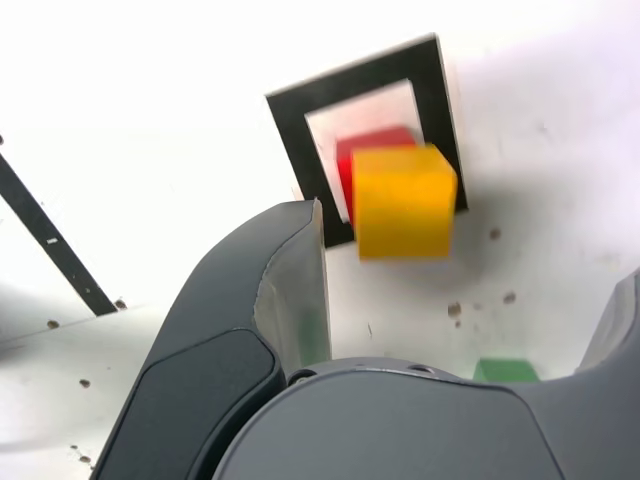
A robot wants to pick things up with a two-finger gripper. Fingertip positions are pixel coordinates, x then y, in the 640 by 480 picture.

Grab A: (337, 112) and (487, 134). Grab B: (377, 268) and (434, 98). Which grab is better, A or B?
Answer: B

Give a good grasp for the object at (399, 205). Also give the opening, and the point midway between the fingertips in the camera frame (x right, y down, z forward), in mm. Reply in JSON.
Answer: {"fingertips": [[329, 196], [461, 188]], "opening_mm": 64, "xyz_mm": [38, -24, 191]}

